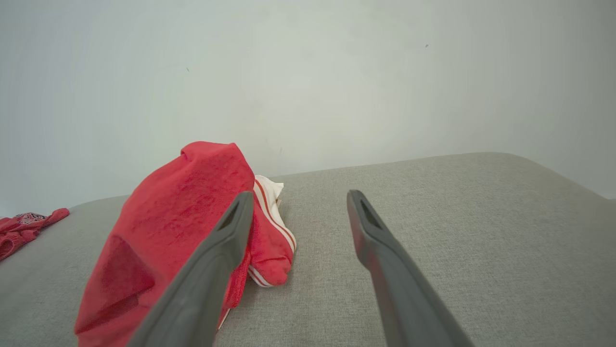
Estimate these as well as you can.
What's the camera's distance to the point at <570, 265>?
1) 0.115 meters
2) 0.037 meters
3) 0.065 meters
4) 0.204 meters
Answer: 4) 0.204 meters
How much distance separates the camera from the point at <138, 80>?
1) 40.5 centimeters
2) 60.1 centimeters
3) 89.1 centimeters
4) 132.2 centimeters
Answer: 2) 60.1 centimeters
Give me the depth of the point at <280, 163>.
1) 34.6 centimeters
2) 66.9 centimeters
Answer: 2) 66.9 centimeters
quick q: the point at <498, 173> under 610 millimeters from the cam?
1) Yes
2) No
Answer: 1) Yes
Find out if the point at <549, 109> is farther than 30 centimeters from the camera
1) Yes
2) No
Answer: 1) Yes
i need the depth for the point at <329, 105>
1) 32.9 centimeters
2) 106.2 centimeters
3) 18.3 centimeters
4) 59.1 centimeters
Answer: 4) 59.1 centimeters
